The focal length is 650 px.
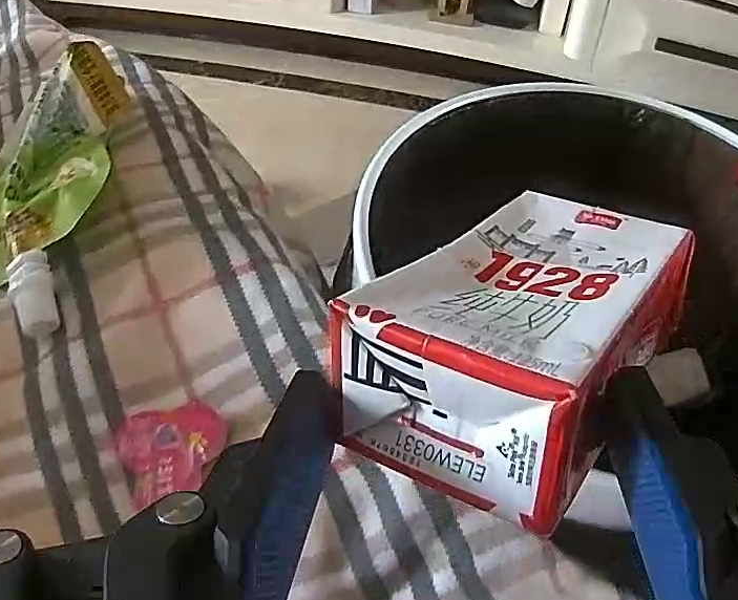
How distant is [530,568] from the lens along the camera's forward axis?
16.7 cm

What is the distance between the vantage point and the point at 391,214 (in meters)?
0.236

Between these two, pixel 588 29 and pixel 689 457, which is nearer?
pixel 689 457

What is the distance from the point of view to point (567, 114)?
0.280 metres

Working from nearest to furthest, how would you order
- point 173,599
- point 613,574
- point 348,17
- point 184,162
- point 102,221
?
point 173,599, point 613,574, point 102,221, point 184,162, point 348,17

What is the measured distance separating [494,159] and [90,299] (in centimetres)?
18.1

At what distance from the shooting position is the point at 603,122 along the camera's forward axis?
11.08 inches

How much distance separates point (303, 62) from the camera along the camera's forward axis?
1.163 meters

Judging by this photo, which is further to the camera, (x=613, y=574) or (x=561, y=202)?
(x=613, y=574)

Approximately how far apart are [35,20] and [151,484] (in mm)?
320

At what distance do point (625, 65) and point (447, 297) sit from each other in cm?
107.2

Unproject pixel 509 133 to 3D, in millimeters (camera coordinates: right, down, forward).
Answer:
(63, -75, 279)

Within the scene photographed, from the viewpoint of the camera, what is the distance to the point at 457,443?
0.099 m

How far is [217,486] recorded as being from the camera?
0.087m

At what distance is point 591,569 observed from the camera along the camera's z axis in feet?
0.567

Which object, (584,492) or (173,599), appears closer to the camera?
(173,599)

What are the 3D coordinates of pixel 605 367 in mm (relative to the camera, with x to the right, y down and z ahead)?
(38, 12, 99)

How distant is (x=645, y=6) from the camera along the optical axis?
91.3 cm

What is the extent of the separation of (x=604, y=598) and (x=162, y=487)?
13.0 cm

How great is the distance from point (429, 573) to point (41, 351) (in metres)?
0.144

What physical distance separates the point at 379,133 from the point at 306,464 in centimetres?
100.3

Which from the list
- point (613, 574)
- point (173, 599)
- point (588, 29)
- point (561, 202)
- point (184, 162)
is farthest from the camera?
point (588, 29)

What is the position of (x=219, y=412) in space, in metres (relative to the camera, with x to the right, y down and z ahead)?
(-0.046, 0.035, 0.195)
